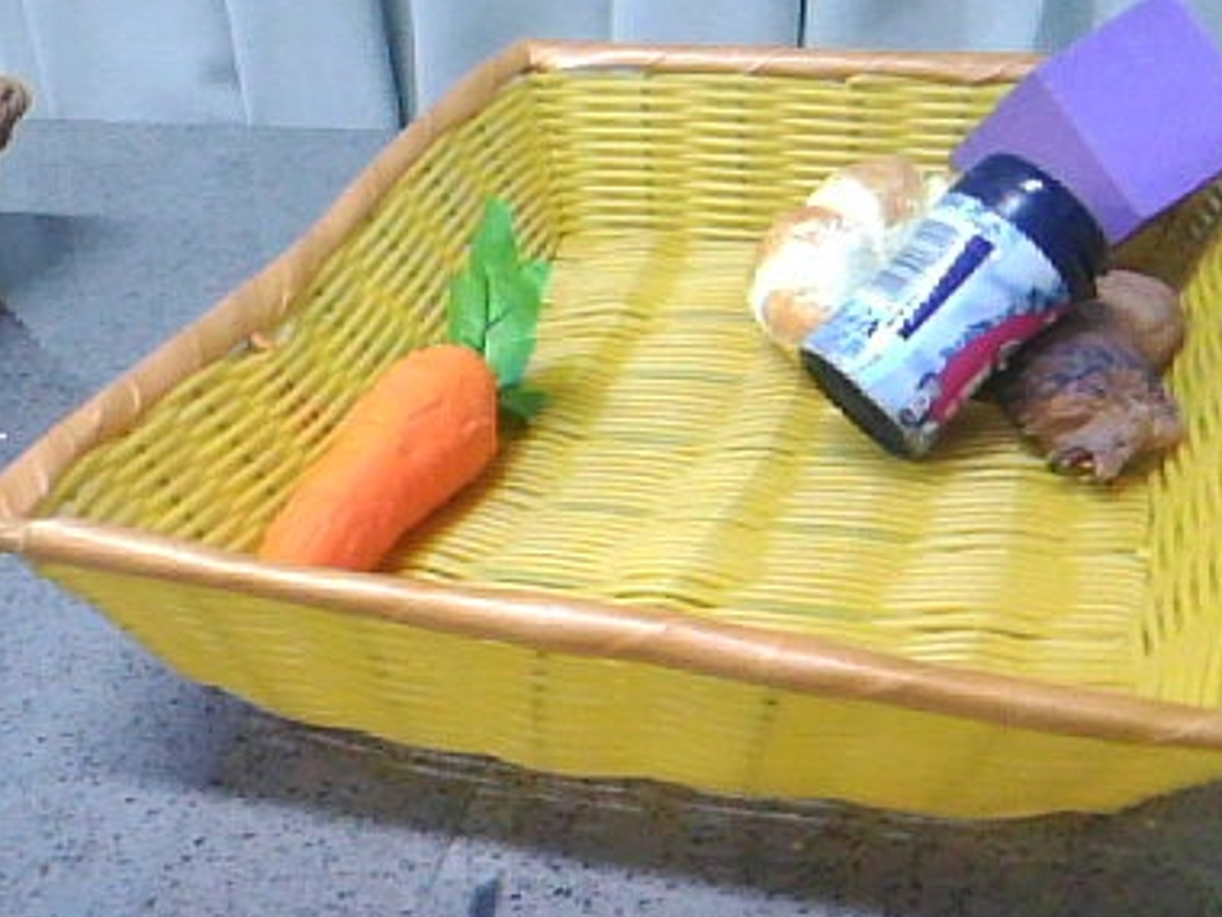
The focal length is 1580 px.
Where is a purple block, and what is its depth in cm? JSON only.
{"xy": [1136, 111], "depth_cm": 49.2}
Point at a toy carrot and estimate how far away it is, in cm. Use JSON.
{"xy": [416, 439], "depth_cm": 44.2}
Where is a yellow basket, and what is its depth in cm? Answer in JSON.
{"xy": [696, 587], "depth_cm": 42.6}
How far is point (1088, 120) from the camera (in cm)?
49.1
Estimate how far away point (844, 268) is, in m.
0.495
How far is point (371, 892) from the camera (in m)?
0.351
